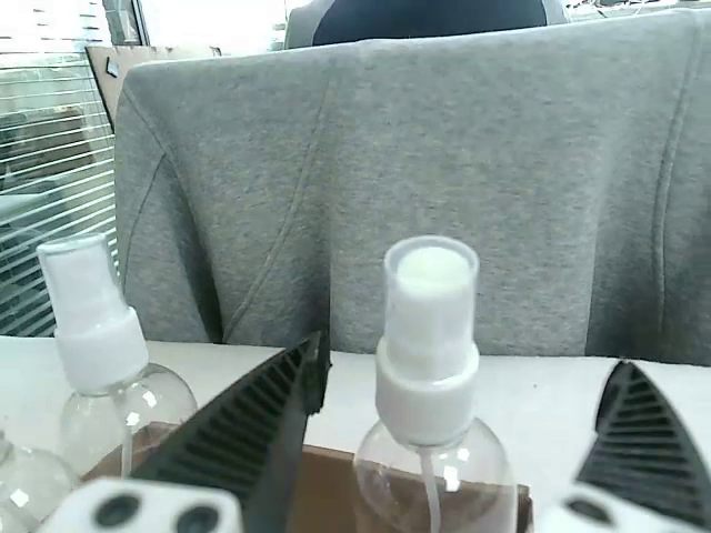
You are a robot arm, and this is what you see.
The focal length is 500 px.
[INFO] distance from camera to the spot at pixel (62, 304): 13.3 centimetres
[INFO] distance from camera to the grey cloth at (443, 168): 30.1 centimetres
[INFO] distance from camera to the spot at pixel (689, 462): 8.0 centimetres
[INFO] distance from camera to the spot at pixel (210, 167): 35.0 centimetres
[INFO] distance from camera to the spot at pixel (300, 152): 31.9 centimetres
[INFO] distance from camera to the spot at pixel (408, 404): 11.5 centimetres
